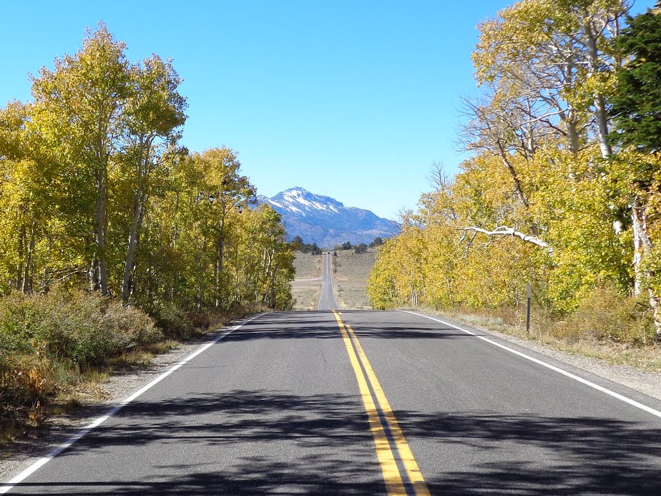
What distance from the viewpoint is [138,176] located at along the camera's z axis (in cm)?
2537

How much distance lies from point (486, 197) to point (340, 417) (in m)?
25.8

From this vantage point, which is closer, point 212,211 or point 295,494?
point 295,494

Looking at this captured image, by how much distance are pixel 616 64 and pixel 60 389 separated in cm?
1837

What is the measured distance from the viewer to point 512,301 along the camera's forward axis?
1285 inches

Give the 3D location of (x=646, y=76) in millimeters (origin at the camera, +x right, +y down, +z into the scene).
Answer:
(9033, -4933, 19819)

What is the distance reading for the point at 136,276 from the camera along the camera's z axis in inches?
1230

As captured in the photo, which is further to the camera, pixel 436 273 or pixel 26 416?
pixel 436 273

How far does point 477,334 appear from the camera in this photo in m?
21.1

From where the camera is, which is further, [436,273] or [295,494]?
[436,273]

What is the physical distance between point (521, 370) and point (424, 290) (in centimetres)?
4295

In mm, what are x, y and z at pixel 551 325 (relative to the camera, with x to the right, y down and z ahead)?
(7125, 2491, 22469)

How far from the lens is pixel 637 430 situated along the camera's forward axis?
24.7 feet

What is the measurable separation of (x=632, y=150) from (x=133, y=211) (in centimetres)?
1960

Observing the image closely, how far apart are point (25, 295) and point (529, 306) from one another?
47.9 feet

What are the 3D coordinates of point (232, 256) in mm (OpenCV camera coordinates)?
(-7128, 608, 49279)

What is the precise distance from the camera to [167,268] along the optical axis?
30.9m

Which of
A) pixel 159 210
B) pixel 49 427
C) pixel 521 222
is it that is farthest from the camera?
pixel 159 210

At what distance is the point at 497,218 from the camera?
35.0 m

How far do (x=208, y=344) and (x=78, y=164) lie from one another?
9.24 metres

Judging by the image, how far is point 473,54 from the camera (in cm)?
2178

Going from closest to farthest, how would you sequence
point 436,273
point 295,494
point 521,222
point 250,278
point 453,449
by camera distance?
point 295,494
point 453,449
point 521,222
point 436,273
point 250,278

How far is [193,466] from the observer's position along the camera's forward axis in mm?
6257
